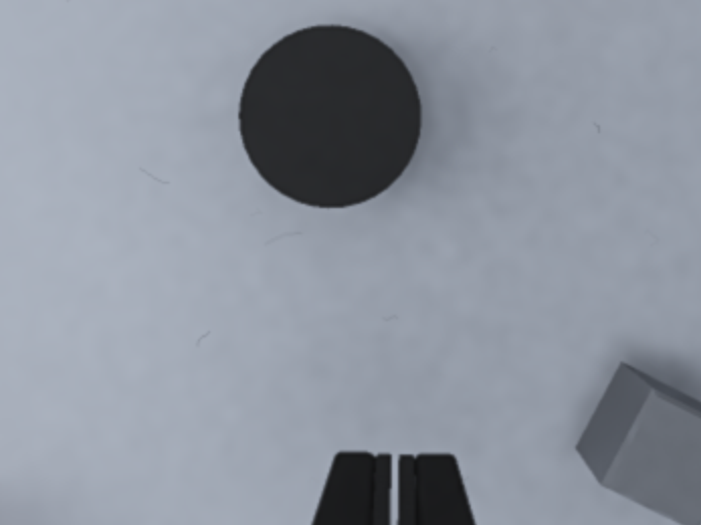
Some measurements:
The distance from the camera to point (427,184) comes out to 25.4 cm.
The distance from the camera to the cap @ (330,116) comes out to 23.2 cm.
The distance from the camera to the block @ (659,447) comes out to 23.1 cm.
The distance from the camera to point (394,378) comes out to 26.3 cm.
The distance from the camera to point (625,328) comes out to 25.8 cm.
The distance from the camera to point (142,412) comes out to 26.6 cm.
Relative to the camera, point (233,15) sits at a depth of 24.8 cm.
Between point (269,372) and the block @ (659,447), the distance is 12.0 cm.
